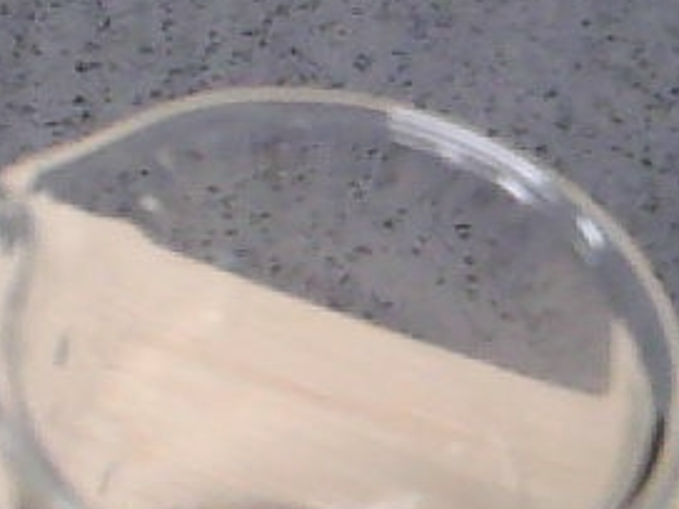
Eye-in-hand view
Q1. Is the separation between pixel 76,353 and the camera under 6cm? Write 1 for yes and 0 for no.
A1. 0

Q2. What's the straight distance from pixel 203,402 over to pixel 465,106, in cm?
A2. Approximately 11.0cm.

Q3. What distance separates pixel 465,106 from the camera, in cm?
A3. Approximately 24.2cm.

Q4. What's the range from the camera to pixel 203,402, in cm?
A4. Approximately 15.2cm.

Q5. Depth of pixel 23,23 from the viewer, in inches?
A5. Approximately 9.5in.

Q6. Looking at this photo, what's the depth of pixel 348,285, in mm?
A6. Approximately 198mm.

